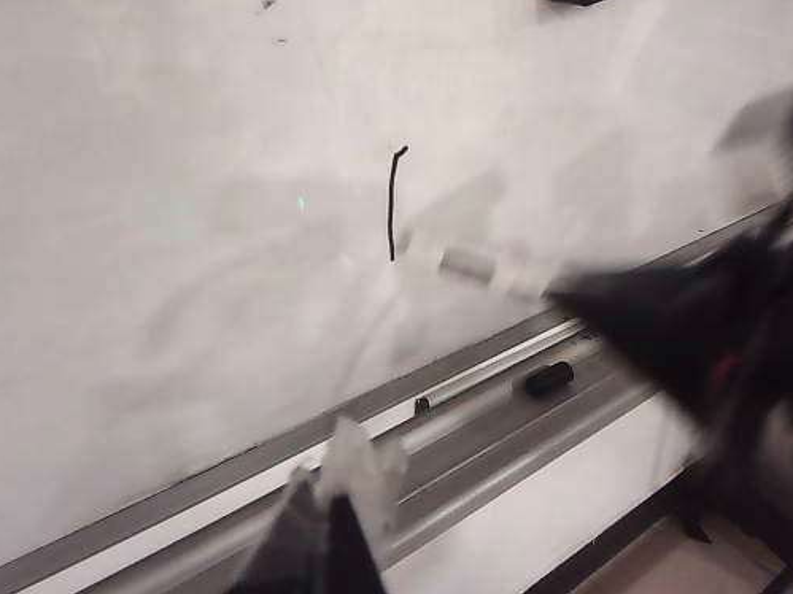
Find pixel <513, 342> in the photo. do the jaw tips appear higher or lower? lower
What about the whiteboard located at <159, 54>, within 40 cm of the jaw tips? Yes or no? yes
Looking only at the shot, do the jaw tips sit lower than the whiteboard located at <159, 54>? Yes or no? yes
